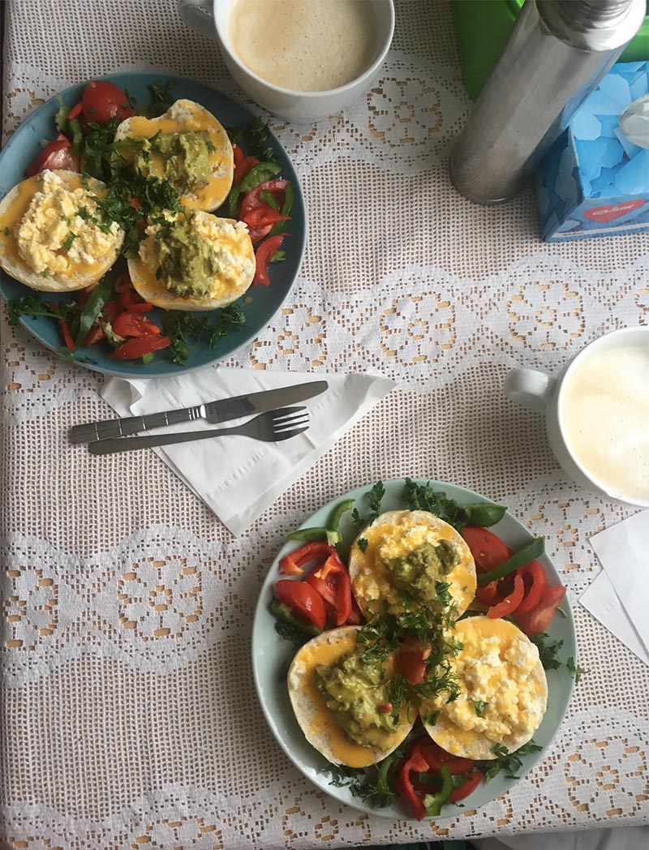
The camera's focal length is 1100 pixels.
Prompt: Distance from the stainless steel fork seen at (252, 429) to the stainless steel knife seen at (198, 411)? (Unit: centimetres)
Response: 4.6 centimetres.

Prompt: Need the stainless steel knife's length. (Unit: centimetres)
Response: 21.0 centimetres.

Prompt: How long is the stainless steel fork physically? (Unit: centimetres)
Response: 17.7 centimetres.

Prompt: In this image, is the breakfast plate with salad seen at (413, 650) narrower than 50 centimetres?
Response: Yes.

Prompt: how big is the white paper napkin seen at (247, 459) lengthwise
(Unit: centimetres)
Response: 21.8 centimetres.

